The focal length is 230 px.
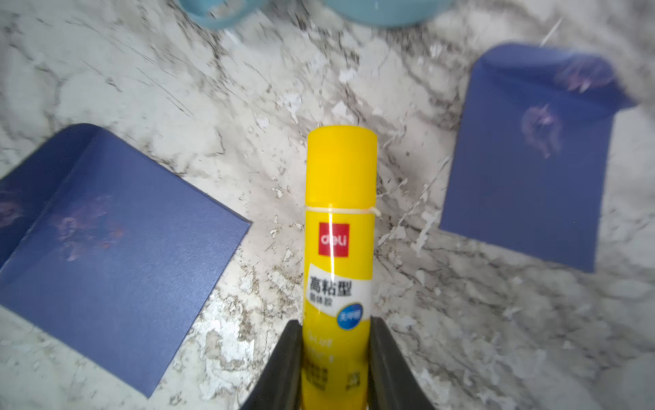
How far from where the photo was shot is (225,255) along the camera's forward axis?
0.463 ft

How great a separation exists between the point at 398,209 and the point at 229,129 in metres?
0.120

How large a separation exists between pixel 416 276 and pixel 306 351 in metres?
0.099

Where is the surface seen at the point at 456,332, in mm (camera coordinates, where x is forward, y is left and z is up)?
(146, -81, -77)

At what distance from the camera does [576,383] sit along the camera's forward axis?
14.9cm

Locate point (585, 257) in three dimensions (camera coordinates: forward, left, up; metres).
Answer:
(0.156, -0.175, -0.035)

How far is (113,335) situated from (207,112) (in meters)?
0.136

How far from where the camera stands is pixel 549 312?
0.151 meters

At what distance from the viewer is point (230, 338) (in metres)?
0.138

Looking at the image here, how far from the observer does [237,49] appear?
6.01 inches

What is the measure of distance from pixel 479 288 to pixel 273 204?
14.3 centimetres

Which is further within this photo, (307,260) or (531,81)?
(531,81)

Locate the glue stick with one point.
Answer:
(338, 231)

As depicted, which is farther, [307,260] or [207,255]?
[207,255]

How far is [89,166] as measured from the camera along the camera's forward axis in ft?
0.461

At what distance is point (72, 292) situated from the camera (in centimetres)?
13.4

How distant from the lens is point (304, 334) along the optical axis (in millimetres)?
74

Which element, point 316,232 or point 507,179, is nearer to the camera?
point 316,232
